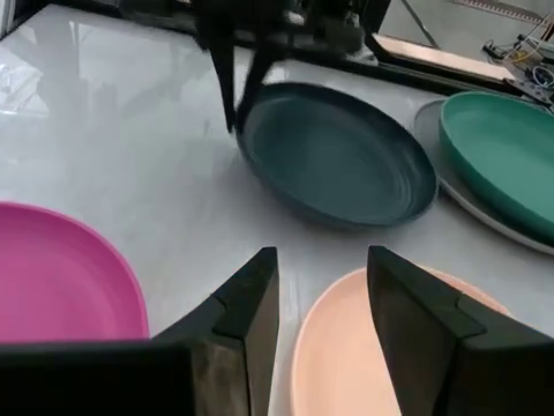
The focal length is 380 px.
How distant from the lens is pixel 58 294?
22.8cm

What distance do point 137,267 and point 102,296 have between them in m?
0.036

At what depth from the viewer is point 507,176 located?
41.1 cm

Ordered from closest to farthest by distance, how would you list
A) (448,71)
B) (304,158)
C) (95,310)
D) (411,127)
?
1. (95,310)
2. (304,158)
3. (411,127)
4. (448,71)

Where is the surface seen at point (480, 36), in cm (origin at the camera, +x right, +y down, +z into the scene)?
(201.8, -169.6, 364.3)

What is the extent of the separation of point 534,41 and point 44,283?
4.378 meters

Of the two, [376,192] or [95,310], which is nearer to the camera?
[95,310]

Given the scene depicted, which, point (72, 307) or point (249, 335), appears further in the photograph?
point (72, 307)

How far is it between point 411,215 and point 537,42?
415.3cm

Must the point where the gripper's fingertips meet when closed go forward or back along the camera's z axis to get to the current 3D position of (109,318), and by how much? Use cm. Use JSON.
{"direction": "forward", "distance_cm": 10.8}

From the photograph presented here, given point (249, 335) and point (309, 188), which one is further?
point (309, 188)

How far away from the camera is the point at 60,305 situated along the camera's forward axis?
0.738 ft

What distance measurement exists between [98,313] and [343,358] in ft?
0.500

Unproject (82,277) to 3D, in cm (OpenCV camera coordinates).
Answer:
(-11.8, 4.2, 22.9)

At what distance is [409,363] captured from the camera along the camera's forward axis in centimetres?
7.7

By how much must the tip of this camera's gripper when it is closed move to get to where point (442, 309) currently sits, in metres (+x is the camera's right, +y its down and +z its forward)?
(0.018, 0.000, -0.041)

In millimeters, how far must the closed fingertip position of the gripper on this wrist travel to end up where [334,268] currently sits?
184

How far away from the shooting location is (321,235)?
1.012 ft

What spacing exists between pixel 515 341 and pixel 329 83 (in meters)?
0.474

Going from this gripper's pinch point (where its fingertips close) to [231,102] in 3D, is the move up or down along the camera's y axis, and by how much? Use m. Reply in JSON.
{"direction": "up", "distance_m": 0.104}

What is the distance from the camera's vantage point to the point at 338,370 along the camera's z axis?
0.761 ft

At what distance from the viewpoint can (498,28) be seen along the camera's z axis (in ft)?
12.879

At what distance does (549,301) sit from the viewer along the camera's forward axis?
1.016 ft

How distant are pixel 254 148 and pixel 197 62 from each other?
19.9 centimetres

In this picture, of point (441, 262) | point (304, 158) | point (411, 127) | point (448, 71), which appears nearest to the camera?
point (441, 262)

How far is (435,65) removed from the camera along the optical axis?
579mm

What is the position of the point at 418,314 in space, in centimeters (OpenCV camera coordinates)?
(2.8, 2.1, 7.2)
